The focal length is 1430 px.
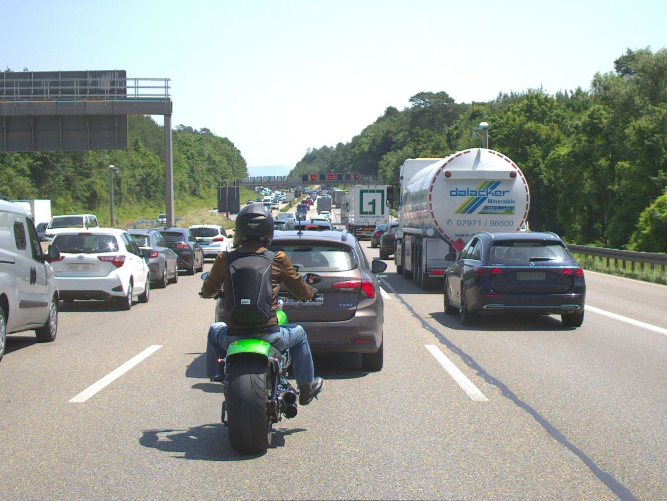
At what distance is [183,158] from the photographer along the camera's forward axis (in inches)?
2830

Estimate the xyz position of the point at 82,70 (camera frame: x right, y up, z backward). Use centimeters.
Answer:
(-1278, 908, -7286)

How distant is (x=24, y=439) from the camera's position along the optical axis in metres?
10.3

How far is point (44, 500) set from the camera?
313 inches

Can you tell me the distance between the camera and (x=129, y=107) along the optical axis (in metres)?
71.6

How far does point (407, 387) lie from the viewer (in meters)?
13.7

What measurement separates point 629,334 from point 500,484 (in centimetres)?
1245

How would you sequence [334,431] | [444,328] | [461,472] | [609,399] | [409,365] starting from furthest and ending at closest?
1. [444,328]
2. [409,365]
3. [609,399]
4. [334,431]
5. [461,472]

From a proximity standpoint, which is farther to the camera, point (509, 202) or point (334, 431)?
point (509, 202)

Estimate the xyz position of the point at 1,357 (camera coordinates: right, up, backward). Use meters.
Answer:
(-3.62, -1.15, -15.59)

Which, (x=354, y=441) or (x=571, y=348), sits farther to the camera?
(x=571, y=348)

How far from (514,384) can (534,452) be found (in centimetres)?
434

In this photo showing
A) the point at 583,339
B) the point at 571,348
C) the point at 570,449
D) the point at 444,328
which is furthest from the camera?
the point at 444,328

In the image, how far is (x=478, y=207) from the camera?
108ft

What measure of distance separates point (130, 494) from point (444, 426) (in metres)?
3.37

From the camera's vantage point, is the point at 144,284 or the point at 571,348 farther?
the point at 144,284

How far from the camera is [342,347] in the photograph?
46.1ft

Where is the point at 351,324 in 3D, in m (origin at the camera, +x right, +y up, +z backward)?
(0.18, -0.72, -14.08)

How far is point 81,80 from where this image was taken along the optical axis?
72884mm

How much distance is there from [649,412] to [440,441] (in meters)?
2.53

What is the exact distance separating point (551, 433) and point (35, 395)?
4.89 metres

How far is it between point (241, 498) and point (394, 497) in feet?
2.85

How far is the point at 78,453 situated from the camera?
969 cm
